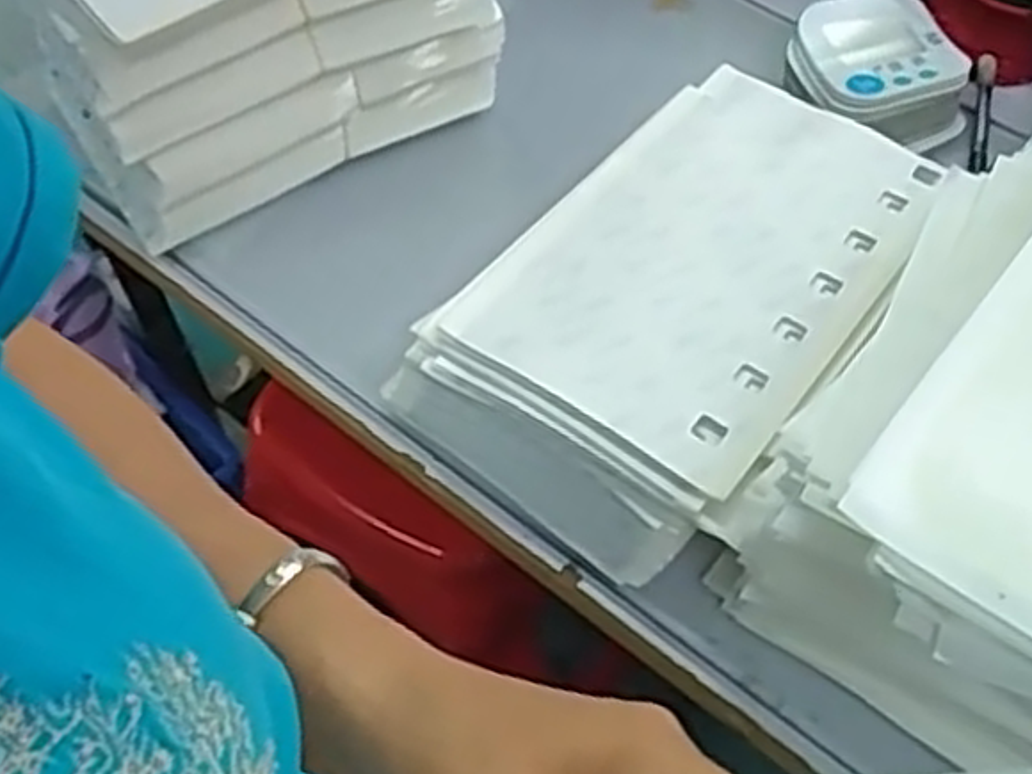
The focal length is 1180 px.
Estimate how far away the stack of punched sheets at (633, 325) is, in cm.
62.8
